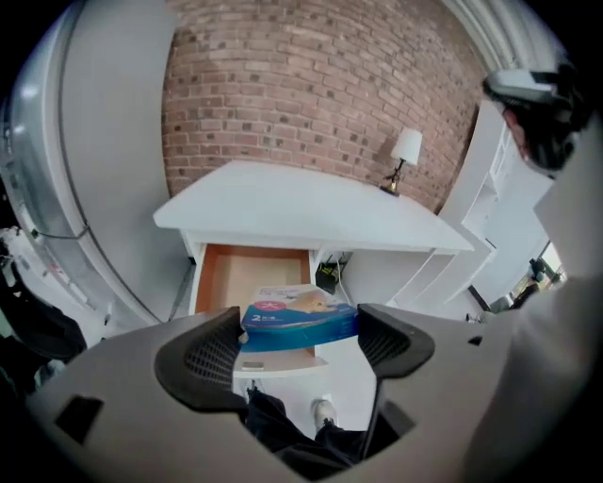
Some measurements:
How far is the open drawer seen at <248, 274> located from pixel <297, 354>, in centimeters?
Straight line: 25.8 cm.

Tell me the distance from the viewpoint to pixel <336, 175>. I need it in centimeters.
That's 77.5 cm.

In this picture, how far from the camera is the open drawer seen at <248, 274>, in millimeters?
It's about 412 mm away.

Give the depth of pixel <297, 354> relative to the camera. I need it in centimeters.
Looks like 26.9 cm.

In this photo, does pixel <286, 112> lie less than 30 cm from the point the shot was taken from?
No.

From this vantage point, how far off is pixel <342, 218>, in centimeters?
Somewhere near 31.9 cm.

